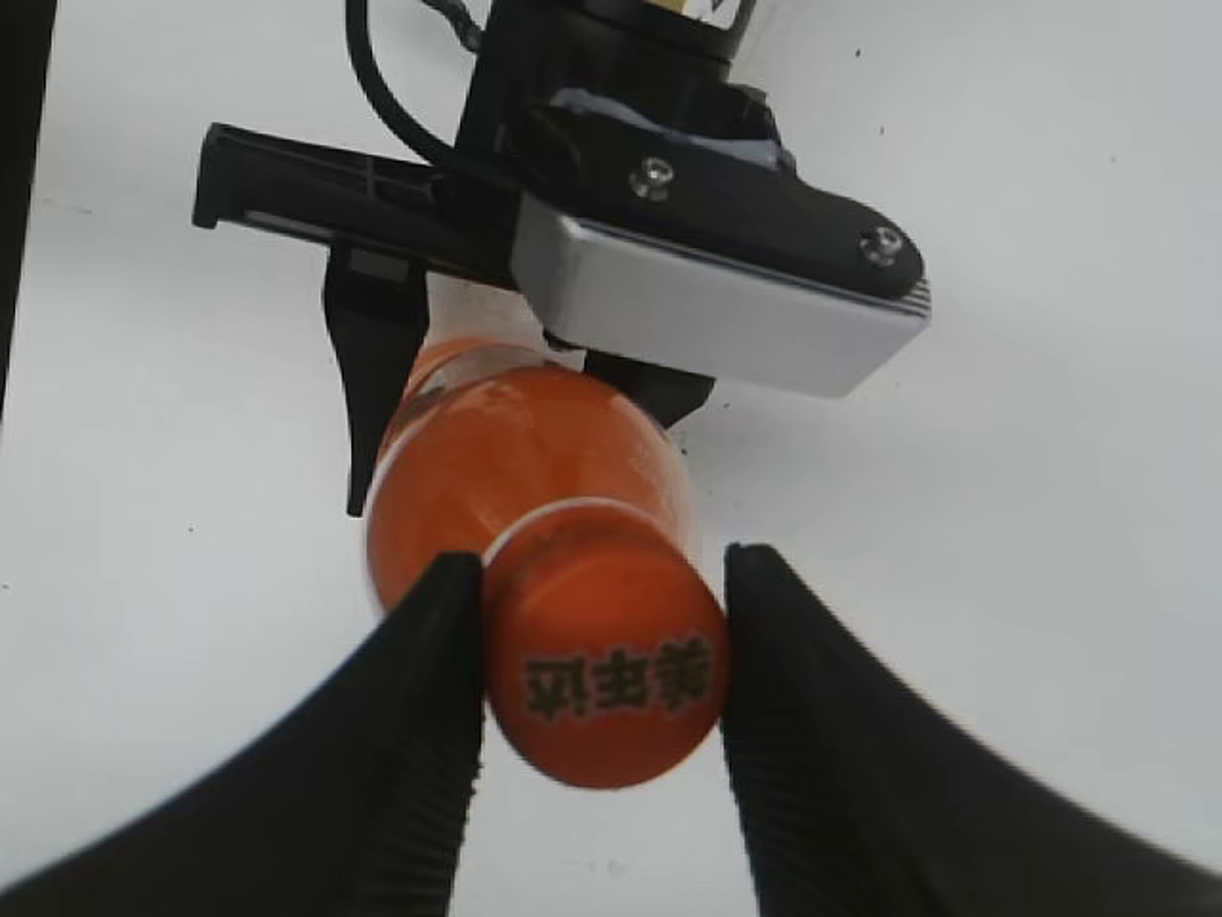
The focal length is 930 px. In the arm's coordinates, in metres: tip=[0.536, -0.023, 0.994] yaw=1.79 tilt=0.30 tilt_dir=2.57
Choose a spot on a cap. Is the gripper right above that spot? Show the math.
Cap: at (602, 679)
Spot straight below the gripper: (607, 620)
Error right in the image: about -0.002 m
Error up in the image: about -0.007 m
Image right, in the arm's axes = (cos(yaw), sin(yaw)) = (cos(1.79), sin(1.79)) = (-0.217, 0.976)
Image up, in the arm's axes = (-sin(yaw), cos(yaw)) = (-0.976, -0.217)
Move = error right * image right + error up * image up = -0.002 * (-0.217, 0.976) + (-0.007) * (-0.976, -0.217) = (0.007, 0.000) m
Goal = tip + move = (0.536, -0.023) + (0.007, 0.000) = (0.543, -0.023) m
Length of the move = sqrt(0.007^2 + 0.000^2) = 0.007 m
Lined up (within 0.02 m)? 0.007 < 0.02, so yes
